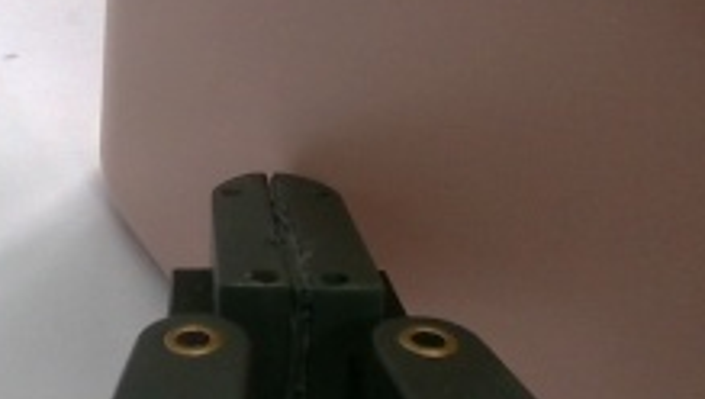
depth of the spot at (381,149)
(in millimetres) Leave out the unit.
96
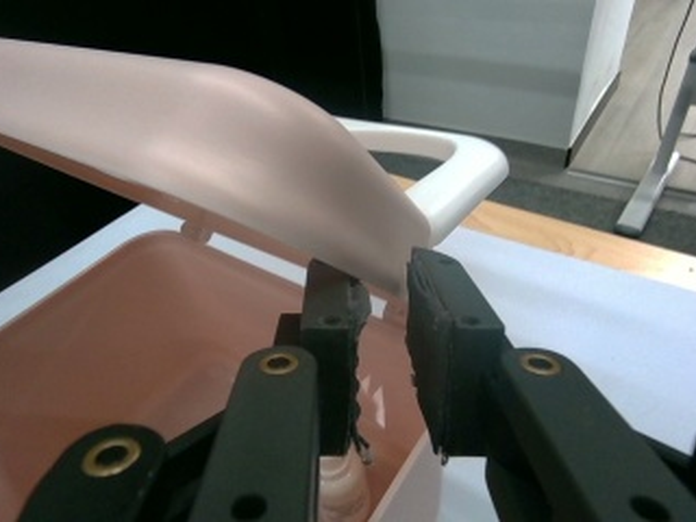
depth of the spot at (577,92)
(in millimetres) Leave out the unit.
1526
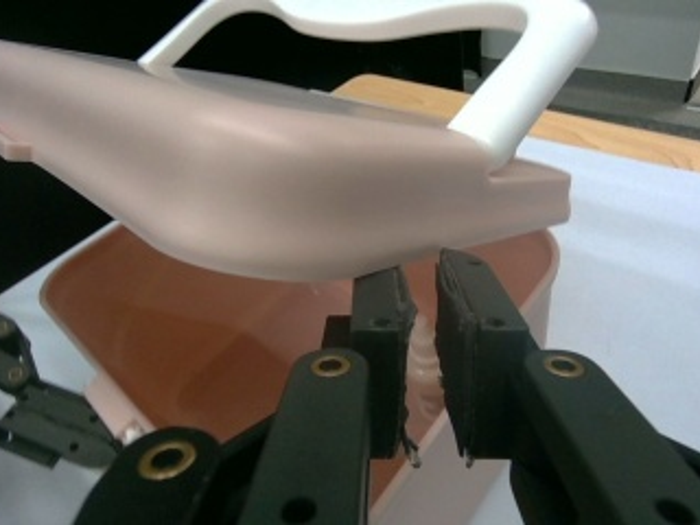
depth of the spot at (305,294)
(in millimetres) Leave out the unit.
375
